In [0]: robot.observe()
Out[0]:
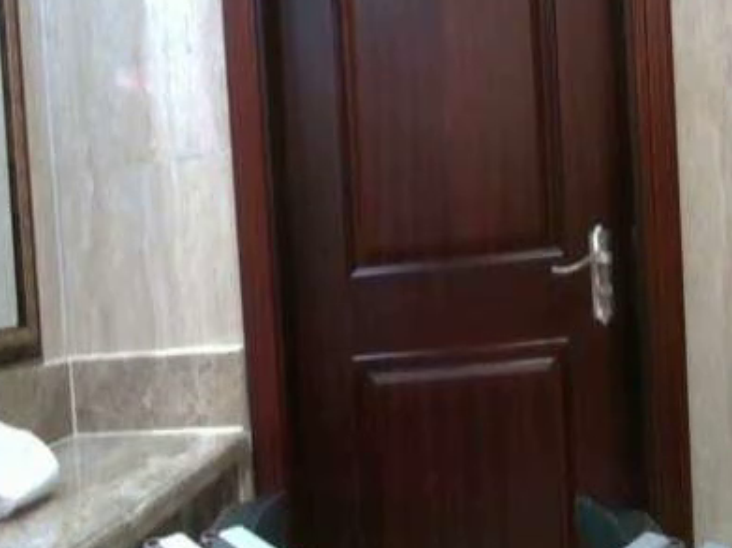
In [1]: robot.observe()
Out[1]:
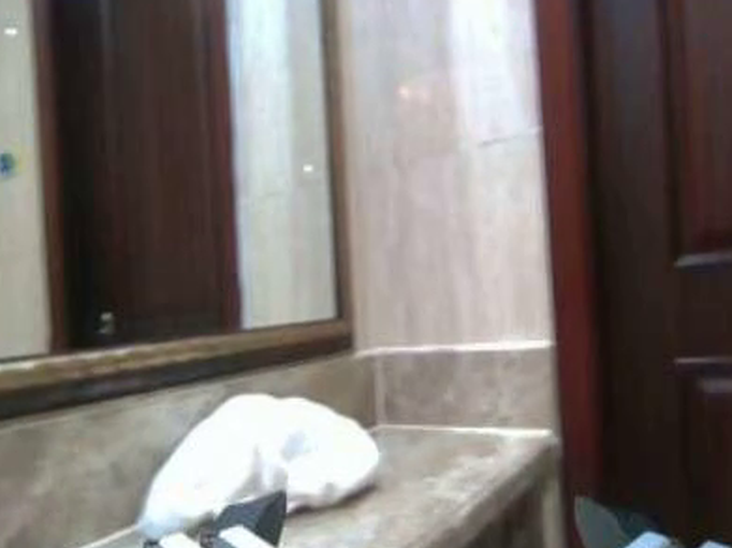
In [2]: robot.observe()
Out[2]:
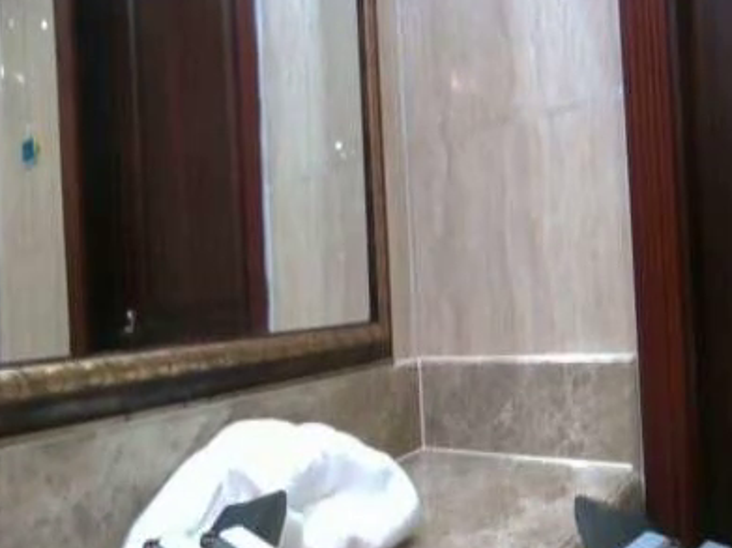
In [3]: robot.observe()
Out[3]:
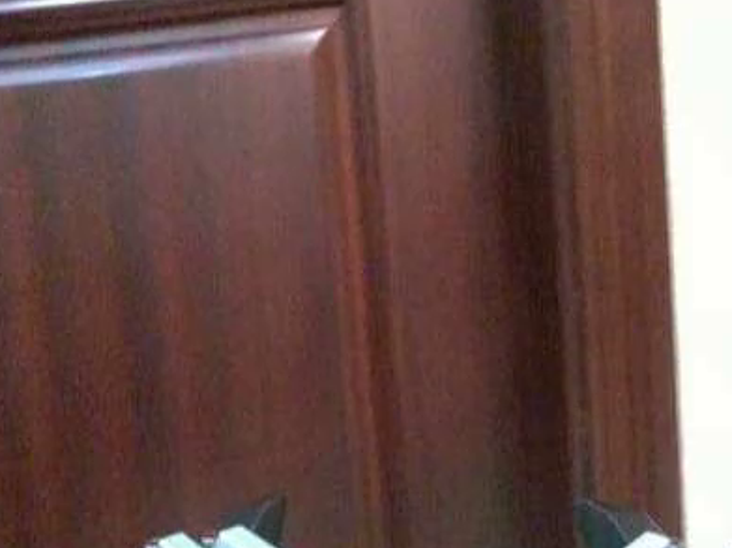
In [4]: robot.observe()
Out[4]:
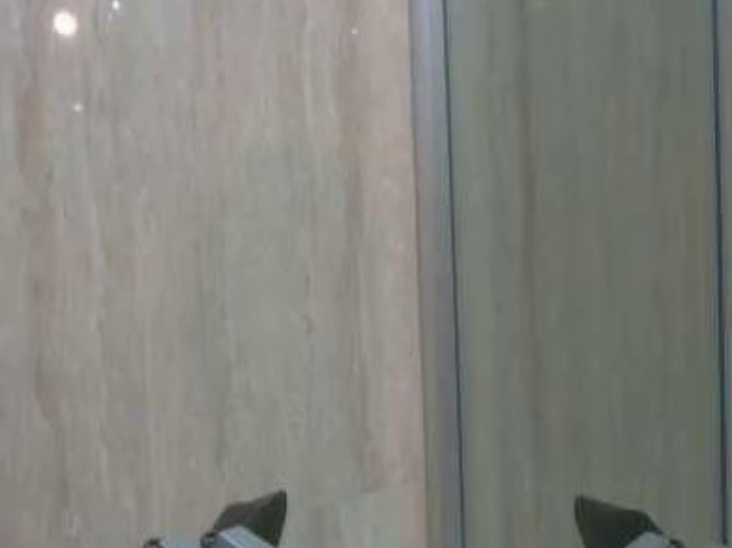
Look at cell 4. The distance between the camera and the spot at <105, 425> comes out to 0.64 meters.
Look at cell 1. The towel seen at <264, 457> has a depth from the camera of 0.76 meters.
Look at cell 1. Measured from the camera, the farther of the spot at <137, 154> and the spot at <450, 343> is the spot at <137, 154>.
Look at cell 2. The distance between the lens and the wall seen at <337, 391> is 0.91 meters.
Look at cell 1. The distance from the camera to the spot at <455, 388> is 1.19 meters.
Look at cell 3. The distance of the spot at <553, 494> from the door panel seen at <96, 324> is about 0.40 meters.
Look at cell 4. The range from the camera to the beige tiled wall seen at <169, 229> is 0.67 meters.
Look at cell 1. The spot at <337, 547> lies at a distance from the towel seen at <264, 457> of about 0.15 meters.
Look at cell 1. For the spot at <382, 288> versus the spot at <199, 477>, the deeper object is the spot at <382, 288>.
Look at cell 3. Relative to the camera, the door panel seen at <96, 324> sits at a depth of 0.54 meters.
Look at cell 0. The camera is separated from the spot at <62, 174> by 1.31 meters.
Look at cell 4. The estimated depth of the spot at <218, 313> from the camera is 0.68 meters.
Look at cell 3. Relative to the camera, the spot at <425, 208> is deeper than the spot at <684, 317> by 0.09 meters.
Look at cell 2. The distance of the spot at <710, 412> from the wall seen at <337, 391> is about 0.57 meters.
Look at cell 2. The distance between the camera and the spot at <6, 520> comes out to 0.55 meters.
